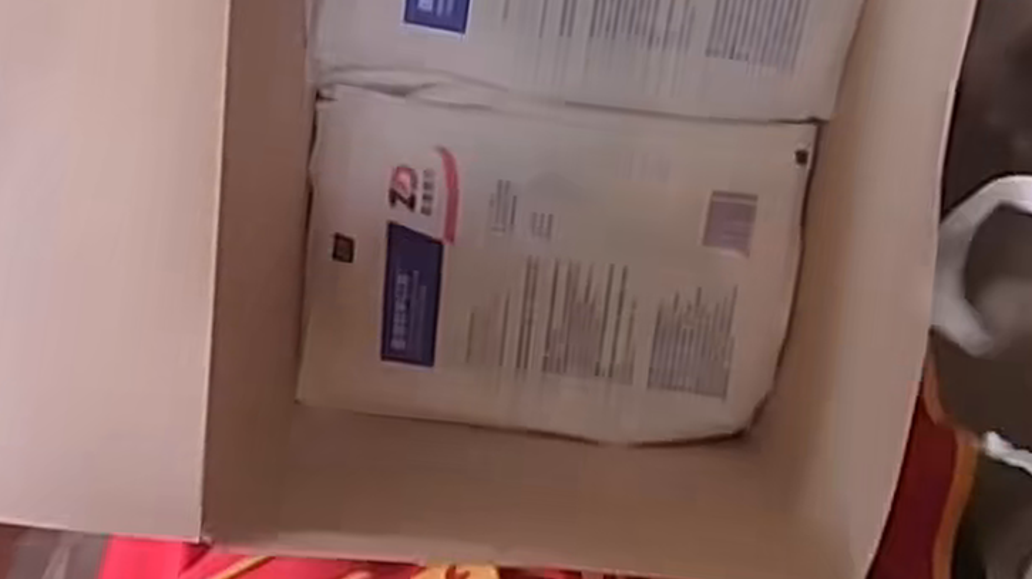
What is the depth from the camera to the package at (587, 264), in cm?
43.7
